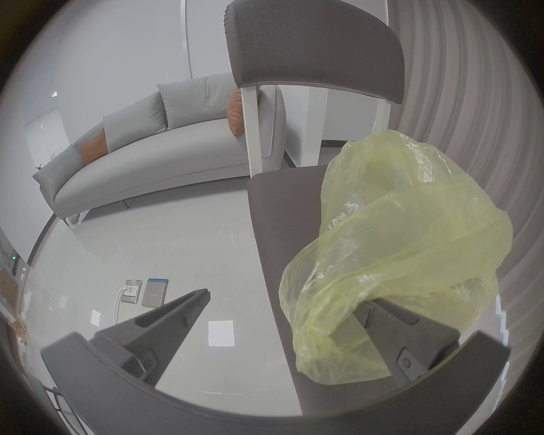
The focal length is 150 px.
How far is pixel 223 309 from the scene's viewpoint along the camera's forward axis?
48.4cm

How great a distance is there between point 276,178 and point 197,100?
113.8cm

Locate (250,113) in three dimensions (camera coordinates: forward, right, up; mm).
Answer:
(233, -40, 192)

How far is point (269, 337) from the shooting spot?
41.8 cm

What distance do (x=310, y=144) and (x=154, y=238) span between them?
1111mm

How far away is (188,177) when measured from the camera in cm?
83.0

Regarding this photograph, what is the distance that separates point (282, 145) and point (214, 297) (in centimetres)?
82.3

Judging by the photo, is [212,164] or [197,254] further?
[212,164]

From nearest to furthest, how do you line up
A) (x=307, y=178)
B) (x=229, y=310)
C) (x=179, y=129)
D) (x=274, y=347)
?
(x=307, y=178), (x=274, y=347), (x=229, y=310), (x=179, y=129)

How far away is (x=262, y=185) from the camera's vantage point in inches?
10.16

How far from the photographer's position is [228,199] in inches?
36.81

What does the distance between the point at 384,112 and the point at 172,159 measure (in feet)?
3.152

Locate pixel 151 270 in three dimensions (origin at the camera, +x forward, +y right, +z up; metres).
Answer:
(0.579, -0.602, -0.258)

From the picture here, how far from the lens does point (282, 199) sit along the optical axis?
222 mm

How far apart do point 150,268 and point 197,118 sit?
108.0 centimetres

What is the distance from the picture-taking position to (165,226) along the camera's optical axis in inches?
30.46

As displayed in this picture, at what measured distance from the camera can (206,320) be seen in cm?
45.1

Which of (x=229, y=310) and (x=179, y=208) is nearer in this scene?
(x=229, y=310)

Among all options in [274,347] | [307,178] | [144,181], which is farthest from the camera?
[144,181]

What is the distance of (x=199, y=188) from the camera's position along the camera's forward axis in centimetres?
103.1

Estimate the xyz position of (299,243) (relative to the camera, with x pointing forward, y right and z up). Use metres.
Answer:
(0.165, 0.031, -0.029)

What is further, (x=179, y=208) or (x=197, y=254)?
(x=179, y=208)

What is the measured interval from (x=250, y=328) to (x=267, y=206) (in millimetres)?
467
